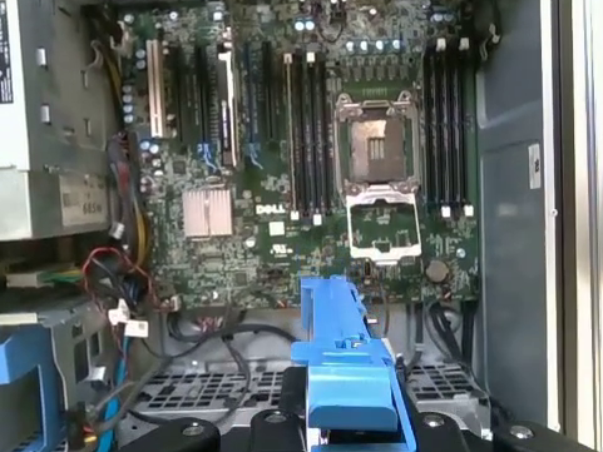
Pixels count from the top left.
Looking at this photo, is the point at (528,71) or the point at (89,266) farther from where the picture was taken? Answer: point at (89,266)
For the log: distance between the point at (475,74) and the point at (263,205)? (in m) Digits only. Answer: 0.228
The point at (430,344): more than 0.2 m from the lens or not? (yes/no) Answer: yes
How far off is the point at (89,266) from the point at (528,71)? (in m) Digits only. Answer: 0.364
